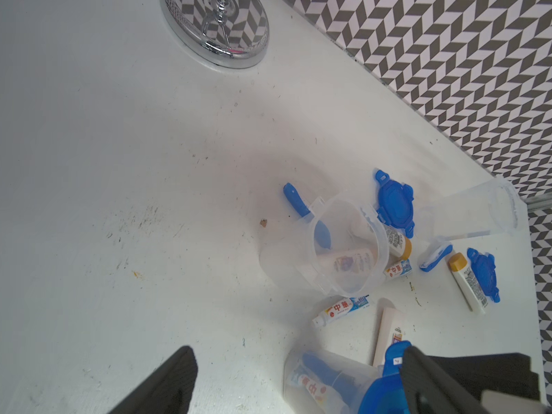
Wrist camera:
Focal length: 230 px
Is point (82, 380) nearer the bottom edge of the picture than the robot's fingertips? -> Yes.
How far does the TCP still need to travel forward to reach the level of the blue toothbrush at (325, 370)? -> I'd say 0.087 m.
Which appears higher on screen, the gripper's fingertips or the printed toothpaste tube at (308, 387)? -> The gripper's fingertips are higher in the image.
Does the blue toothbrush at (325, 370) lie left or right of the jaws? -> Pretty sure it's right.
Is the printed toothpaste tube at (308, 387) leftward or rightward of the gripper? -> Right.
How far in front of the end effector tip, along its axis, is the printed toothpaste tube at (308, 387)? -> I'd say 0.080 m.
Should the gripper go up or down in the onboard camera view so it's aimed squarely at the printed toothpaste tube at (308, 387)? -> Down, in its own frame.
